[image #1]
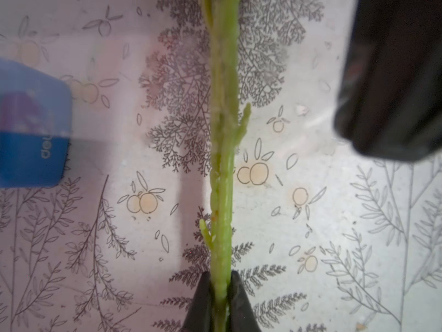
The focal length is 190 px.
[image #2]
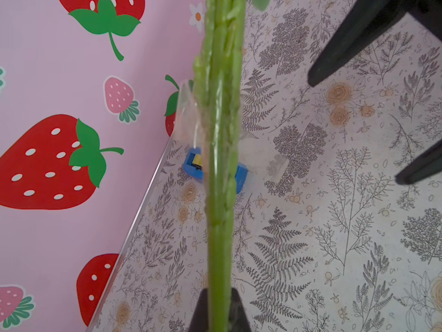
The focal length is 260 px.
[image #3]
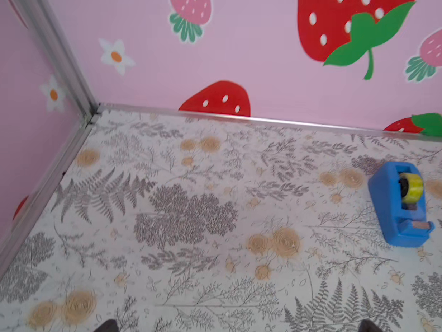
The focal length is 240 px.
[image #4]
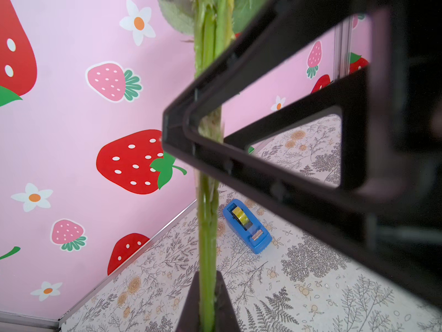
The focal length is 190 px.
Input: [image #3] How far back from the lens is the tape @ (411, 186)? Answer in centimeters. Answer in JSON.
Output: {"result_cm": 30.9}
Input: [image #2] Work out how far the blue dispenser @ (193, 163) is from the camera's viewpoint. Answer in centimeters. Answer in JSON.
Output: {"result_cm": 48.4}
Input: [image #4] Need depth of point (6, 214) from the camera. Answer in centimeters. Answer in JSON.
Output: {"result_cm": 30.6}
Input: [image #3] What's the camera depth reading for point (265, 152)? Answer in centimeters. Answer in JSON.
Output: {"result_cm": 43.8}
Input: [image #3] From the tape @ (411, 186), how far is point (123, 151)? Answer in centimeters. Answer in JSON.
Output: {"result_cm": 46.3}
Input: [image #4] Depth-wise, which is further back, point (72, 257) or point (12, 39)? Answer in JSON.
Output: {"result": "point (72, 257)"}
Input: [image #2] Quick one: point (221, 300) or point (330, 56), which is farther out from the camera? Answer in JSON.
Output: {"result": "point (330, 56)"}
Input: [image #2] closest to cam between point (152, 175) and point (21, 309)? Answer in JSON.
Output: {"result": "point (21, 309)"}
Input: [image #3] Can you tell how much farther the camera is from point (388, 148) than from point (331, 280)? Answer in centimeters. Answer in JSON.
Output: {"result_cm": 13.9}
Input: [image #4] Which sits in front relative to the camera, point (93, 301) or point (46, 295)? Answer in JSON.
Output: {"result": "point (46, 295)"}
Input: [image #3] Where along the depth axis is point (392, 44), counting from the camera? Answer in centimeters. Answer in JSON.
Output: {"result_cm": 37.2}
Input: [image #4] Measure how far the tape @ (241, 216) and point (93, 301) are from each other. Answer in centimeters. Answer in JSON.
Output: {"result_cm": 46.6}
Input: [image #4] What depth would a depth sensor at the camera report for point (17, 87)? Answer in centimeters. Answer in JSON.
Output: {"result_cm": 26.3}
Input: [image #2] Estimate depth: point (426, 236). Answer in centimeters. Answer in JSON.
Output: {"result_cm": 30.5}
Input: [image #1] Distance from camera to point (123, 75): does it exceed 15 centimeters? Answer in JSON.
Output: {"result": false}
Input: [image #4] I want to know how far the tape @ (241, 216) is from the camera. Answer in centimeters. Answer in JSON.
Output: {"result_cm": 40.4}
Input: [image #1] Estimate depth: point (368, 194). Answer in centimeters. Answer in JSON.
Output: {"result_cm": 9.1}
